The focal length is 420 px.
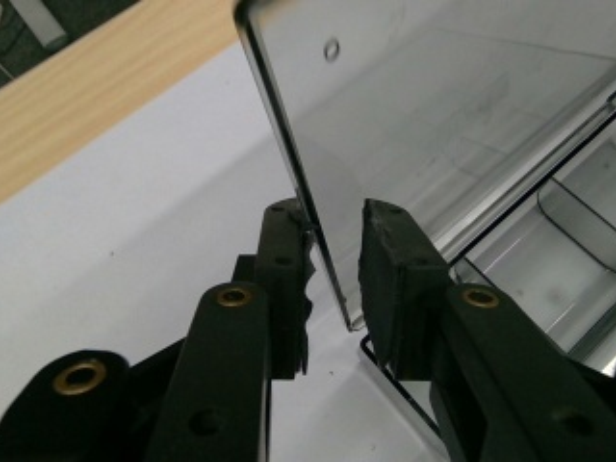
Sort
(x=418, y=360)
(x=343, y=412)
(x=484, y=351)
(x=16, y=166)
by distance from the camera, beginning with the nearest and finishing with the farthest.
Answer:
(x=484, y=351), (x=418, y=360), (x=343, y=412), (x=16, y=166)

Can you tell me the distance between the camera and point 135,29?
297mm

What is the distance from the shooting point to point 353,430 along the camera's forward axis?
0.181 meters

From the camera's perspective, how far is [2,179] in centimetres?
25.6

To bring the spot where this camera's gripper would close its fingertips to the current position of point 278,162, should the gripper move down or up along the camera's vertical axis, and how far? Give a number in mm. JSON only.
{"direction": "up", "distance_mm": 39}

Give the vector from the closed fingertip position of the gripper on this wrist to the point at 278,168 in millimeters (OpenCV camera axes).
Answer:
(-25, -36, 117)

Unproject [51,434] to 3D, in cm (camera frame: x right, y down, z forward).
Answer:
(-3.2, 2.5, 5.1)

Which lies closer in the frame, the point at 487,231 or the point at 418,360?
the point at 418,360

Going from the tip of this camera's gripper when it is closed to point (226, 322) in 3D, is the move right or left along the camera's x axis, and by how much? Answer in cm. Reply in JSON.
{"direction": "left", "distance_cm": 2.2}

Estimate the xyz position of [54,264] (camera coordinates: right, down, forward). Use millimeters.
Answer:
(-131, 17, 214)

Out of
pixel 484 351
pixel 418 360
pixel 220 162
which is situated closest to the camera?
pixel 484 351

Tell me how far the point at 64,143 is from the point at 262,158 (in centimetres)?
13.6

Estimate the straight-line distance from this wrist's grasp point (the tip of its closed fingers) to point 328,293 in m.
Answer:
0.096

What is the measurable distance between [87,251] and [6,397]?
76 millimetres

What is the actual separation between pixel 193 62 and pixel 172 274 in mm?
157

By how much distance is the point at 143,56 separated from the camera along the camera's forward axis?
11.32 inches

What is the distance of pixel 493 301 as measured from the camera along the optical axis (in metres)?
0.074

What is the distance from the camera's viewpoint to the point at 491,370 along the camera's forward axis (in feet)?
0.189

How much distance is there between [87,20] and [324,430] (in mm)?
1334

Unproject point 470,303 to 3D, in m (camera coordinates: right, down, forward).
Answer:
(0.028, 0.013, 0.072)

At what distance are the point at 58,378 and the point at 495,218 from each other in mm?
201

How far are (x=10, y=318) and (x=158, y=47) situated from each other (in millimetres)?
197

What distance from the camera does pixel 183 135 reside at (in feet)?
0.781

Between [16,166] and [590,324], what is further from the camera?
[16,166]

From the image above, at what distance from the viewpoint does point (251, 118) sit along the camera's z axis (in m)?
0.240

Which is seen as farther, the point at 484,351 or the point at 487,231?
the point at 487,231

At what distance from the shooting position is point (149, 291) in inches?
8.14
